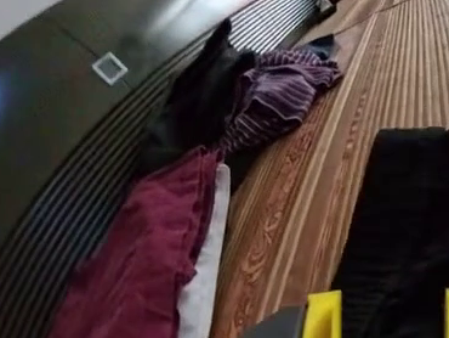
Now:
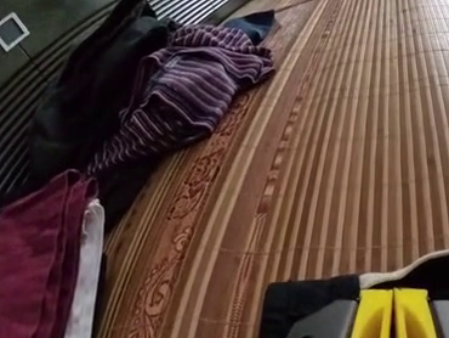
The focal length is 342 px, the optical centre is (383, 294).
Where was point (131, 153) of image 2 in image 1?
[239, 145]
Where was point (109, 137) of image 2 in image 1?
[218, 139]
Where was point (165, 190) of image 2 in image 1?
[267, 170]
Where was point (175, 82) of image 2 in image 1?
[268, 90]
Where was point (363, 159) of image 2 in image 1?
[414, 119]
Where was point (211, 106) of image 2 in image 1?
[298, 105]
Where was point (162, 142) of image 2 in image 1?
[262, 136]
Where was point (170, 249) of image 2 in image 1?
[280, 195]
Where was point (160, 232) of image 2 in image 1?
[271, 188]
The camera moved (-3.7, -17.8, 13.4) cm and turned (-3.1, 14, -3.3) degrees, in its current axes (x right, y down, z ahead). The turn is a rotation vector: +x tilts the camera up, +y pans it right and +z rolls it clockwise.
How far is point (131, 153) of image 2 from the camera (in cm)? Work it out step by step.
Match in image 1: (239, 145)
Lens distortion: too large to triangulate
Depth: about 54.4 cm
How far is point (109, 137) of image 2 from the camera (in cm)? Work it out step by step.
Match in image 1: (218, 139)
Lens distortion: too large to triangulate
Depth: about 56.6 cm
